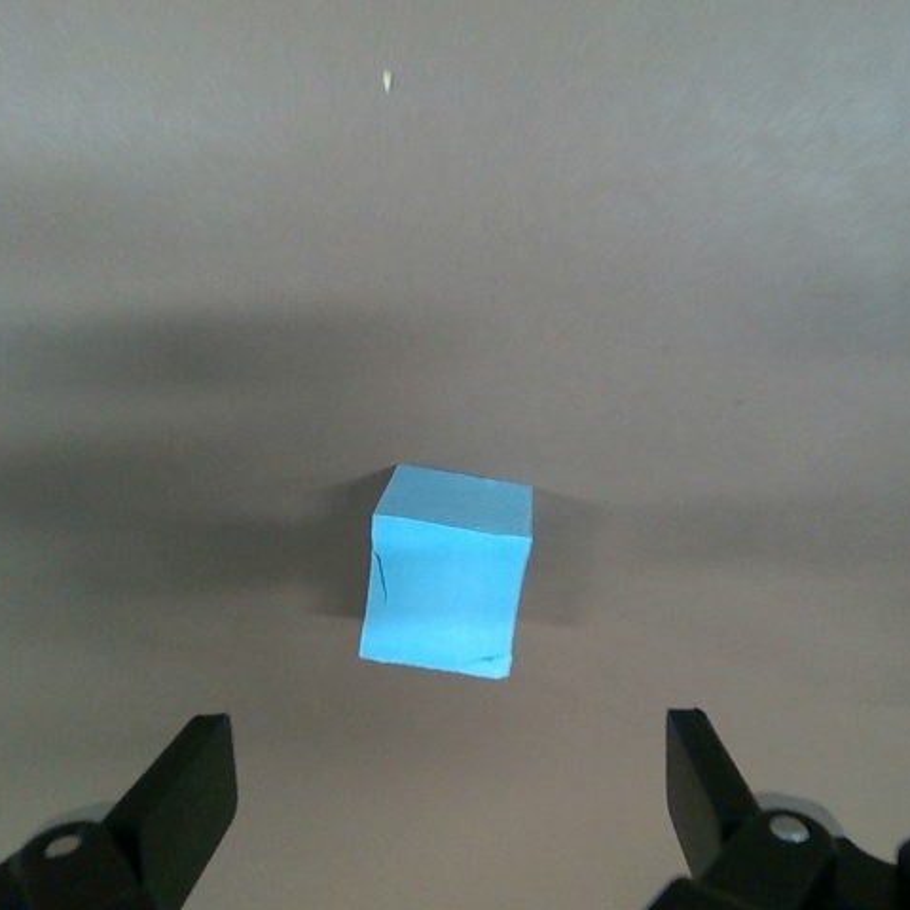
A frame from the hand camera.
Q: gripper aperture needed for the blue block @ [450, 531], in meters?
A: 0.055 m
